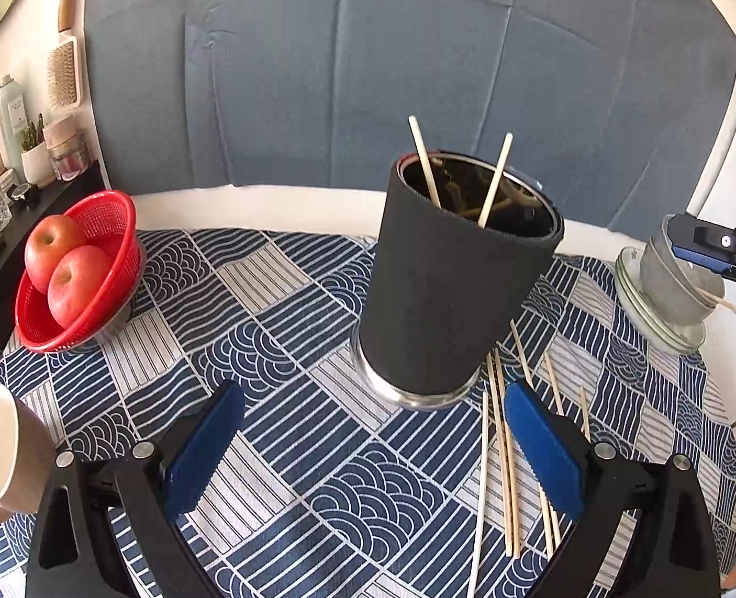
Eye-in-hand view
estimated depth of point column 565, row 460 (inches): 2.6
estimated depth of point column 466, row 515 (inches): 7.4
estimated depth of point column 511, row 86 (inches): 12.9
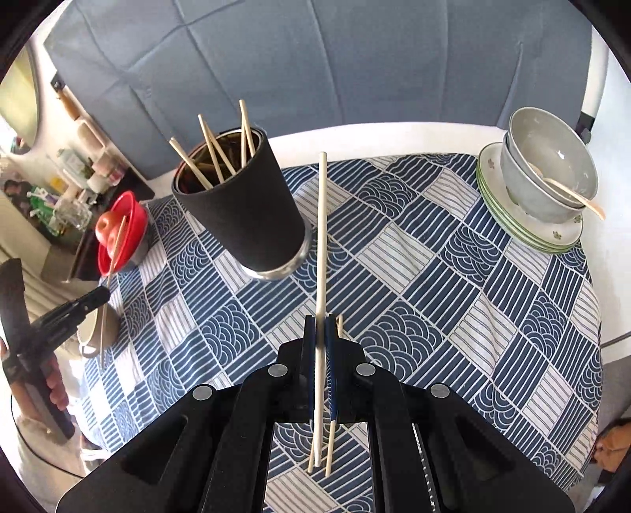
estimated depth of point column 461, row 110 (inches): 13.5
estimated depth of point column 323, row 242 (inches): 5.4
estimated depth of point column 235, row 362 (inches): 10.9
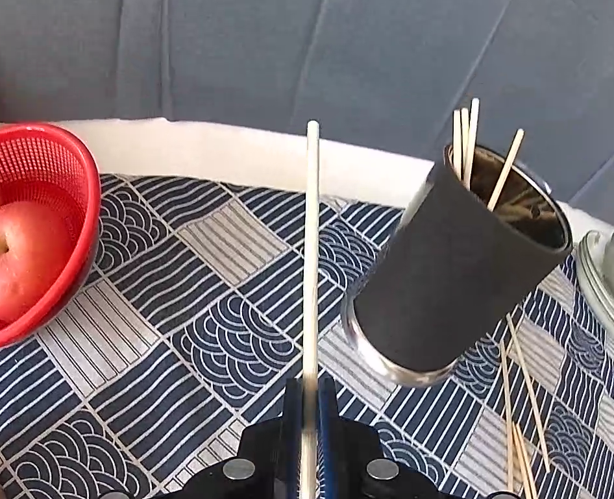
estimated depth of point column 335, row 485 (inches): 2.8
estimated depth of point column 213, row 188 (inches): 15.1
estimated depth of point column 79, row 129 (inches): 16.5
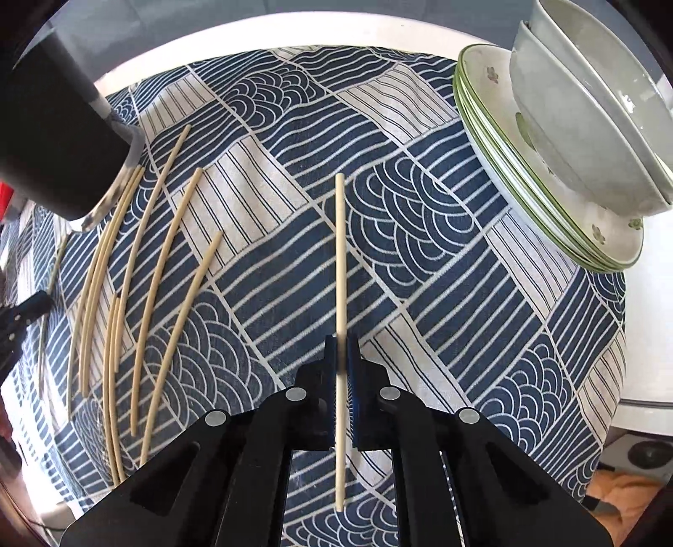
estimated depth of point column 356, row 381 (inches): 3.4
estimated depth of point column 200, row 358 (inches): 5.1
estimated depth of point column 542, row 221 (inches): 4.1
